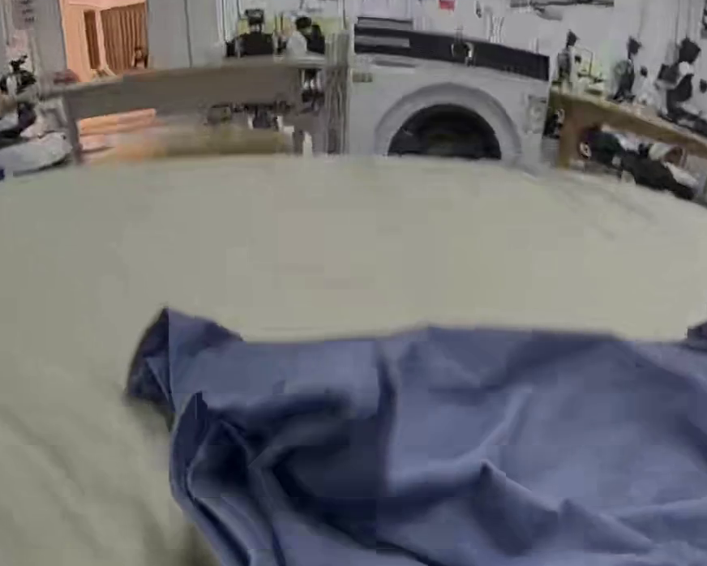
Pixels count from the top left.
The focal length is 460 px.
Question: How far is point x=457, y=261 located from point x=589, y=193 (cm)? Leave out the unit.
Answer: 54.3

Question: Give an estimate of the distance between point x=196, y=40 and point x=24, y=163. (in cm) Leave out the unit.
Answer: 326.3

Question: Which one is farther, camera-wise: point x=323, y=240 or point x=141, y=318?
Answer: point x=323, y=240

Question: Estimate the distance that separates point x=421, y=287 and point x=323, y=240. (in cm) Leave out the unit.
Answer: 12.4

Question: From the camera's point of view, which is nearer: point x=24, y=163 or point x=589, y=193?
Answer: point x=589, y=193

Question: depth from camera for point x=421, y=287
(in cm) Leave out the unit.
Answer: 40.1

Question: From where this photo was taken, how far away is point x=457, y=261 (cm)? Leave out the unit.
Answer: 46.1

